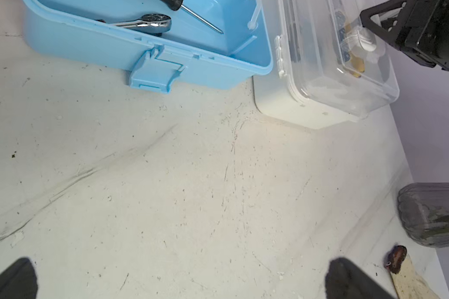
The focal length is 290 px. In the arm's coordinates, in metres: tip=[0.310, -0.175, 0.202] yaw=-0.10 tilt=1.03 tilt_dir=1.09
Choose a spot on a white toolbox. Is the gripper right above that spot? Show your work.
White toolbox: pixel (294, 107)
Where the gripper would land: (66, 267)
Error right in the picture ~ 0.256 m
Error up in the picture ~ 0.179 m
Picture right, in the arm's axes = (cos(yaw), sin(yaw)) = (cos(-0.10), sin(-0.10)) = (0.995, -0.100)
Picture up, in the arm's axes = (-sin(yaw), cos(yaw)) = (0.100, 0.995)
Move = error right * picture right + error up * picture up = 0.256 * (0.995, -0.100) + 0.179 * (0.100, 0.995) = (0.273, 0.153) m
Goal = tip + move = (0.310, -0.175) + (0.273, 0.153) = (0.583, -0.022) m
Distance to move = sqrt(0.273**2 + 0.153**2) = 0.313 m
Lined up (within 0.02 m)? 0.313 >= 0.02, so no
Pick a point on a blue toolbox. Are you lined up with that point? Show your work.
Blue toolbox: pixel (87, 41)
Where the gripper would land: (66, 267)
Error right in the picture ~ -0.022 m, ignoring height (the point only appears right of the landing spot because of the viewpoint)
Error up in the picture ~ 0.165 m
Picture right, in the arm's axes = (cos(yaw), sin(yaw)) = (cos(-0.10), sin(-0.10)) = (0.995, -0.100)
Picture up, in the arm's axes = (-sin(yaw), cos(yaw)) = (0.100, 0.995)
Move = error right * picture right + error up * picture up = -0.022 * (0.995, -0.100) + 0.165 * (0.100, 0.995) = (-0.005, 0.166) m
Goal = tip + move = (0.310, -0.175) + (-0.005, 0.166) = (0.305, -0.009) m
Distance to move = sqrt((-0.005)**2 + 0.166**2) = 0.166 m
Lined up (within 0.02 m)? 0.166 >= 0.02, so no
